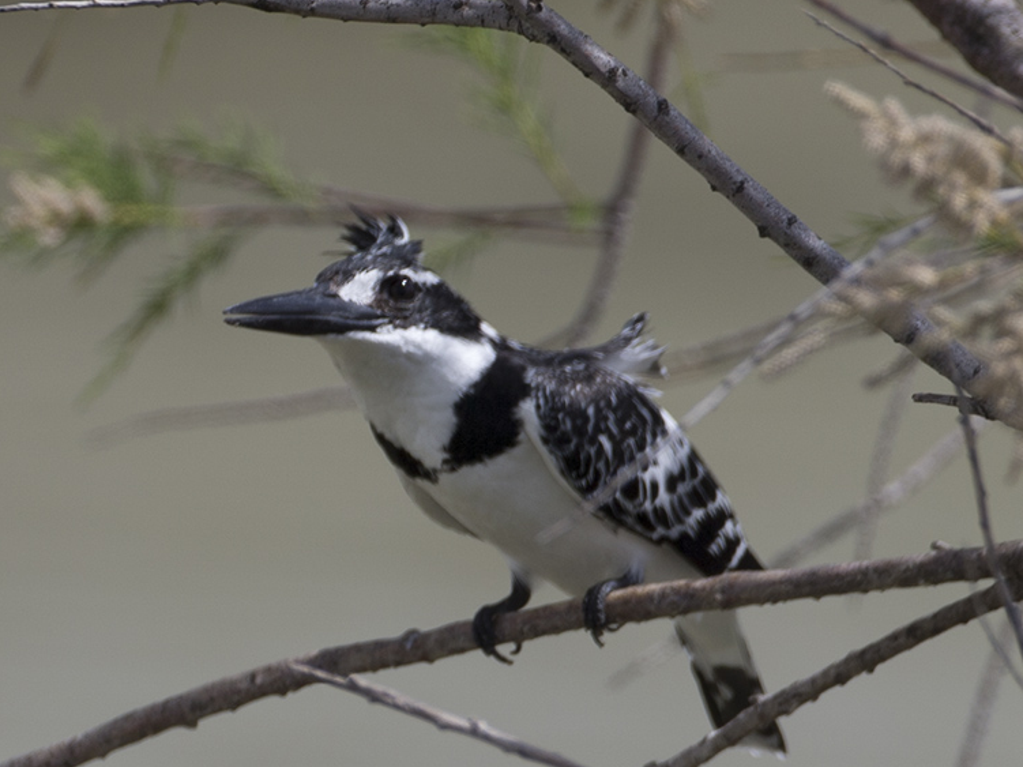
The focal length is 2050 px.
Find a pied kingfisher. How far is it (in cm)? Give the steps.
Location: (527, 448)
Endpoints: (323, 273), (785, 747)
Apparent span = √((785 − 323)² + (747 − 273)²) = 662 px
True span ≈ 17.5 cm
Distance from the camera = focal length × true span / apparent span = 2050 × 17.5 / 662 = 54.2 cm
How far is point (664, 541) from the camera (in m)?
0.562
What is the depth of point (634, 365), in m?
0.561
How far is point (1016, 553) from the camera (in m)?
0.367
